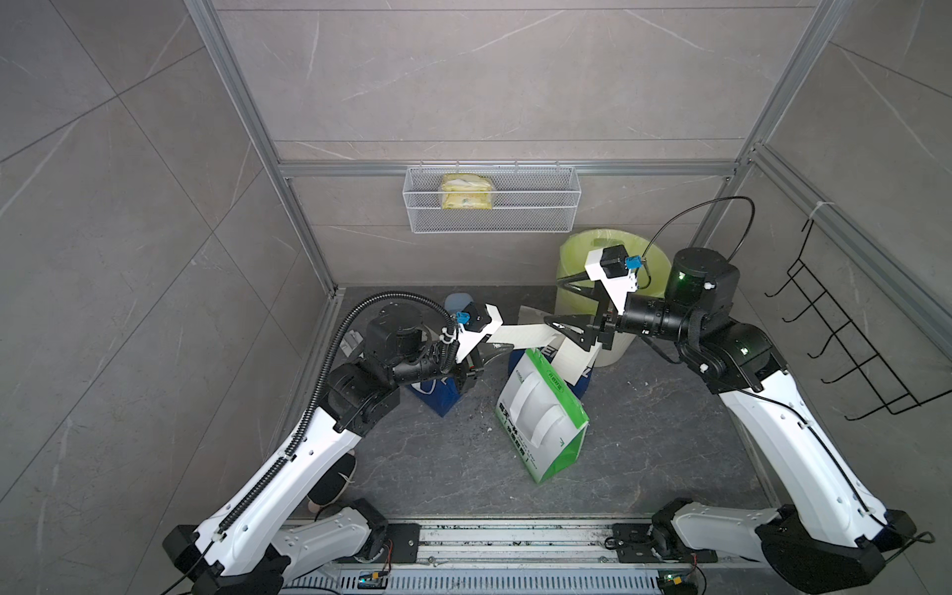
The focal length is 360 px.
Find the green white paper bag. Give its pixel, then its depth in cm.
(546, 423), 68.5 cm
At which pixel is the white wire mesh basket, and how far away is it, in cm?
(517, 203), 90.2 cm
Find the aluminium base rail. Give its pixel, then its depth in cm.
(411, 556), 73.4 cm
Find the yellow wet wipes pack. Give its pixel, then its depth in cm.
(459, 191), 88.7 cm
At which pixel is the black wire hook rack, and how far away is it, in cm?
(868, 367), 65.3 cm
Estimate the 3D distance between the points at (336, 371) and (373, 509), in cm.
36.1
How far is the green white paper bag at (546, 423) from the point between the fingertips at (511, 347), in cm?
19.6
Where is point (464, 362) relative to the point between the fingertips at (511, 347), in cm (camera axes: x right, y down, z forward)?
-7.3, 1.5, -7.6
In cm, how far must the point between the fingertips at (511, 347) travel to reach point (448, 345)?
11.4
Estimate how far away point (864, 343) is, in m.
0.639
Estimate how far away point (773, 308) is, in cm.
86.1
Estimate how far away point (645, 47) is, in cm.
74.9
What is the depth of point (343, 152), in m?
0.916
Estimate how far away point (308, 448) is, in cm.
41.6
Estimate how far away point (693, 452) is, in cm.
87.9
